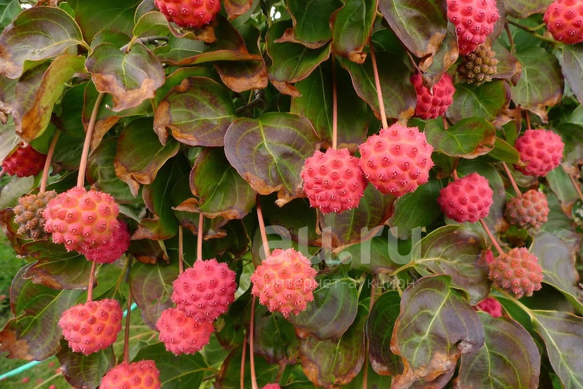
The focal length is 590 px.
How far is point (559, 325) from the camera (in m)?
0.258
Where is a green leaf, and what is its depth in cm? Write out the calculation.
Position in the image: (271, 151)
Edge pixels: (231, 123), (302, 191)
Size in the image = √((302 − 231)² + (191 − 123)²) = 98 px
Real size ≈ 3.5 cm
Depth = focal length × real size ÷ size in the image = 590 × 3.5 ÷ 98 = 21.1 cm
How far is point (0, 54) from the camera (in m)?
0.215
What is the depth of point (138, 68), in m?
0.204
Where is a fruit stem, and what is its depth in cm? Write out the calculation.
Position in the image: (88, 141)
Edge pixels: (78, 185), (101, 92)
Size in the image = √((101 − 78)² + (185 − 92)²) = 96 px
Real size ≈ 3.4 cm
Depth = focal length × real size ÷ size in the image = 590 × 3.4 ÷ 96 = 20.9 cm
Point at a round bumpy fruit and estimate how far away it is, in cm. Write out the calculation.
Position in the image: (396, 160)
Edge pixels: (361, 169), (432, 150)
Size in the image = √((432 − 361)² + (169 − 150)²) = 73 px
Real size ≈ 2.3 cm
Depth = focal length × real size ÷ size in the image = 590 × 2.3 ÷ 73 = 18.6 cm
